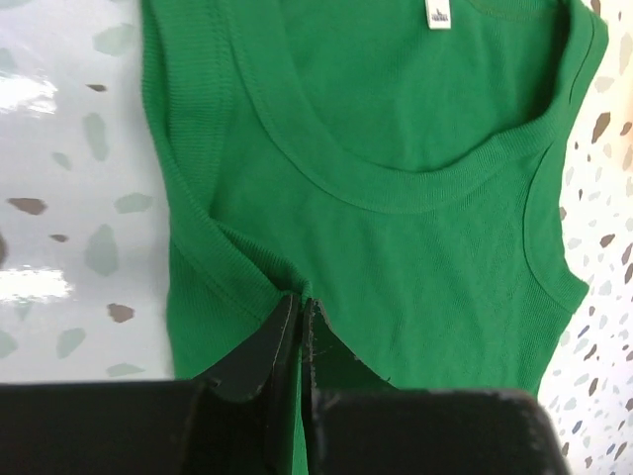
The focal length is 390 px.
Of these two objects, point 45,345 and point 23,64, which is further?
point 45,345

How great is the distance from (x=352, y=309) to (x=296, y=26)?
0.15m

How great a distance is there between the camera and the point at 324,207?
19.6 centimetres

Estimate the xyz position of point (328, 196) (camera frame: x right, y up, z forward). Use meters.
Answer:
(0.003, 0.022, 0.196)

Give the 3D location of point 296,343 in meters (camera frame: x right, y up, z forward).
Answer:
(-0.007, -0.028, 0.104)

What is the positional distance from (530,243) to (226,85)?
226mm

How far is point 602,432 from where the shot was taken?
416 millimetres

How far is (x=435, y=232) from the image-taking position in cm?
23.1

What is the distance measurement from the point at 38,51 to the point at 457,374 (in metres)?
0.29

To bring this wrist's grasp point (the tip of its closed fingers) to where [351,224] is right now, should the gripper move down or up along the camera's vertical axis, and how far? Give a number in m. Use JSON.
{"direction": "up", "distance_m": 0.033}

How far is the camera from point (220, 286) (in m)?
0.17

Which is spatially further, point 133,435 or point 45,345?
point 45,345

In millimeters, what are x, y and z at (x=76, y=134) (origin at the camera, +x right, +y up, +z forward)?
(-94, 41, 146)

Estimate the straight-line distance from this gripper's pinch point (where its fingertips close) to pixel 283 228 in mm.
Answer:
54

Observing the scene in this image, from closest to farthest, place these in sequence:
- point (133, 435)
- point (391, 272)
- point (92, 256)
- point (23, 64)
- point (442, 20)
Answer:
point (133, 435) < point (23, 64) < point (92, 256) < point (442, 20) < point (391, 272)

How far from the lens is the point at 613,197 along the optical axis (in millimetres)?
308

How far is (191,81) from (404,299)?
16.3 centimetres

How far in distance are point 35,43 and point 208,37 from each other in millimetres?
59

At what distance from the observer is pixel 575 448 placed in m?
0.40

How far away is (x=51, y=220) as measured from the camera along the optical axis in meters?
0.15

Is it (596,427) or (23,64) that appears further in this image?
(596,427)

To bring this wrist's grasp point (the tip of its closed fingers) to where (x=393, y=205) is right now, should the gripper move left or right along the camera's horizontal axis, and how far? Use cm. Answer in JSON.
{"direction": "right", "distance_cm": 4.6}

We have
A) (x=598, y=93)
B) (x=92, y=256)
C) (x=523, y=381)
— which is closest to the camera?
(x=92, y=256)

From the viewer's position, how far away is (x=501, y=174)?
0.24 m

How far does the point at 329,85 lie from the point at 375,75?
2.4cm

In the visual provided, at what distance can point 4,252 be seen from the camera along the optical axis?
0.15m

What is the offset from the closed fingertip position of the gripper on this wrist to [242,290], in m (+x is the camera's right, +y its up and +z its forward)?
(-0.026, 0.003, 0.017)
